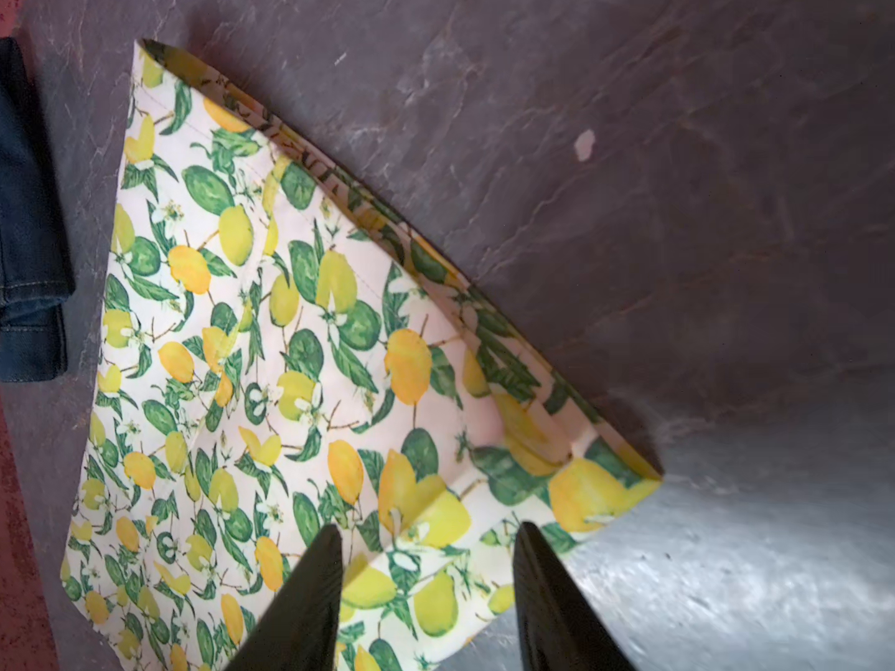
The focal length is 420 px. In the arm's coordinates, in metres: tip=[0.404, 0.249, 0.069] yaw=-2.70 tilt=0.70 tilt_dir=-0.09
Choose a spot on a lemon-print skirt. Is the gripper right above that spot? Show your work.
Lemon-print skirt: at (320, 384)
Where the gripper would land: (489, 477)
Offset right in the image ≈ -0.075 m
Offset up in the image ≈ 0.012 m
Image right, in the arm's axes = (cos(yaw), sin(yaw)) = (cos(-2.70), sin(-2.70)) = (-0.904, -0.427)
Image up, in the arm's axes = (-sin(yaw), cos(yaw)) = (0.427, -0.904)
Move = offset right × image right + offset up × image up = -0.075 × (-0.904, -0.427) + 0.012 × (0.427, -0.904) = (0.073, 0.021) m
New position = tip + move = (0.404, 0.249) + (0.073, 0.021) = (0.477, 0.270) m
Length of the move = √(0.073² + 0.021²) = 0.076 m
Lined up (within 0.02 m)? 0.076 ≥ 0.02, so no
